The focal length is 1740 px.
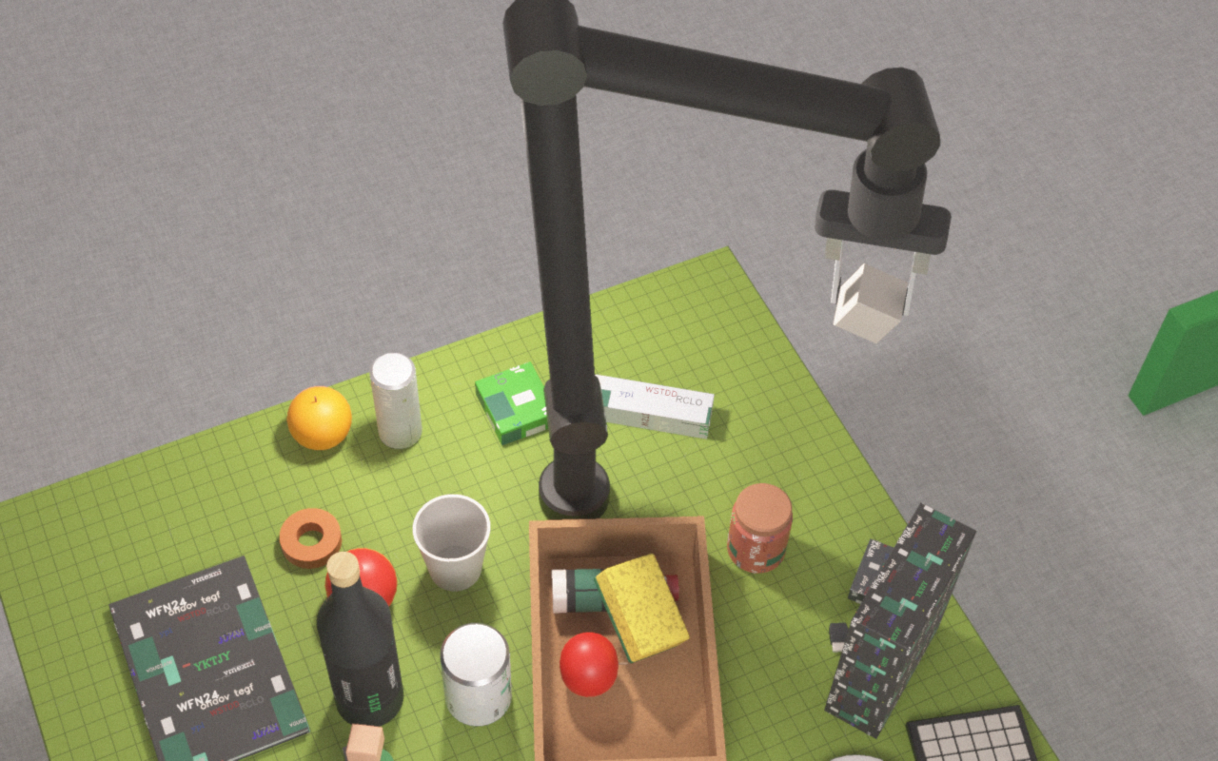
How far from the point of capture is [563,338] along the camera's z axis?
1780 millimetres

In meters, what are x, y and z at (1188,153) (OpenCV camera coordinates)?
(1.115, -0.437, 3.359)

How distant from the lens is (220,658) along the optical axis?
1945 millimetres

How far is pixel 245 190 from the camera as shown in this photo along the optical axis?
3245 mm

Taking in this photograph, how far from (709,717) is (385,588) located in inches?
15.21

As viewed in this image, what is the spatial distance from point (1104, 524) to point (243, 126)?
1742 mm

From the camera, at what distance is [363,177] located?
10.730 ft

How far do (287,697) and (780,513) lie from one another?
58.5 centimetres

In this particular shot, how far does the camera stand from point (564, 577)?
1970mm

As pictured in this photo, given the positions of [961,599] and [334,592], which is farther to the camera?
[961,599]

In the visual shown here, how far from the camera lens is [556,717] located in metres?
1.924

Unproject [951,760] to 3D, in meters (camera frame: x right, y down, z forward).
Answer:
(0.371, 0.412, 1.892)

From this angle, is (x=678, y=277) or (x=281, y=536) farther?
(x=678, y=277)

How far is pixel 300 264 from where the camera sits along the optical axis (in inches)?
123.92

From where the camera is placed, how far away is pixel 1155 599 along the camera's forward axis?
110.28 inches

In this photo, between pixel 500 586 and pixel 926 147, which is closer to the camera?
pixel 926 147

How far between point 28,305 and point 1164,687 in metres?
2.018

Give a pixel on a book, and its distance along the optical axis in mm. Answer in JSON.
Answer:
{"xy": [208, 667], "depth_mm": 1939}
